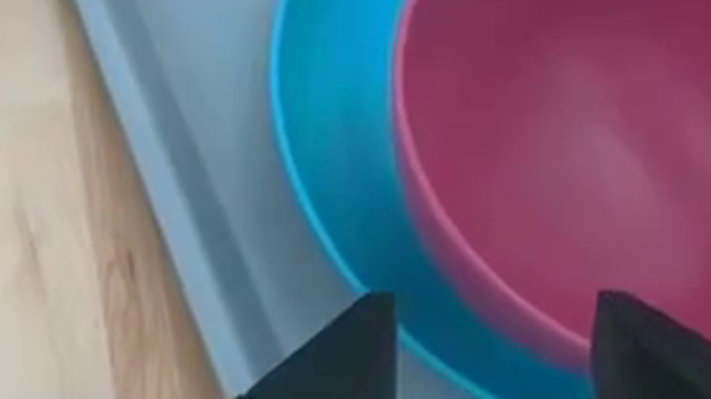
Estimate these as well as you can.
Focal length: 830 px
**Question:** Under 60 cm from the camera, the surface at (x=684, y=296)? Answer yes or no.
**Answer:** Yes.

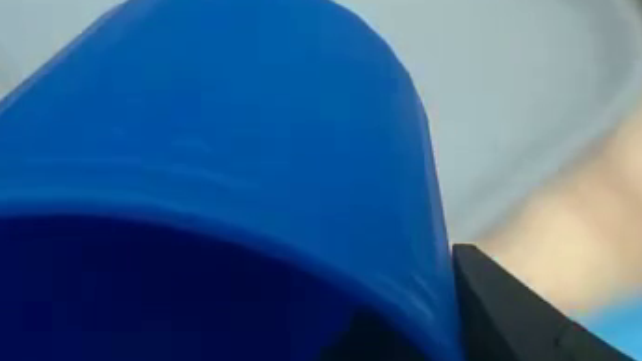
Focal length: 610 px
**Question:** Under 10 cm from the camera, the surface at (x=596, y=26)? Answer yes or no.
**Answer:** No.

